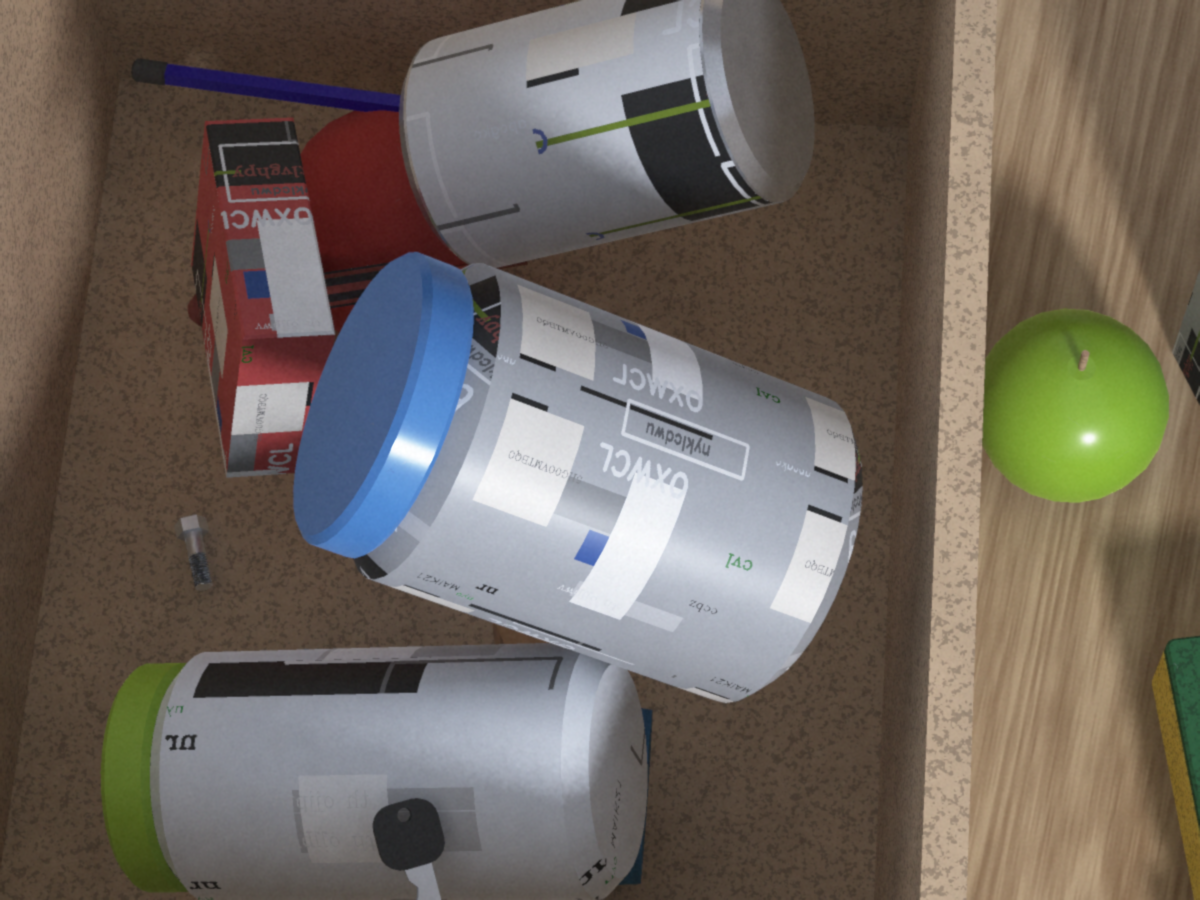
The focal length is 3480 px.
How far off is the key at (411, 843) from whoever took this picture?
94.6 centimeters

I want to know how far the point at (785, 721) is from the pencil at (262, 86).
26.9 centimeters

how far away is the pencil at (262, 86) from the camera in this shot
114.3 centimeters

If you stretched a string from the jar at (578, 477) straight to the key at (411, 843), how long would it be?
11.9 centimeters

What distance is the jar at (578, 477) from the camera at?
90.1 centimeters

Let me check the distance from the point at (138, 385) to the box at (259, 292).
15.4 centimeters

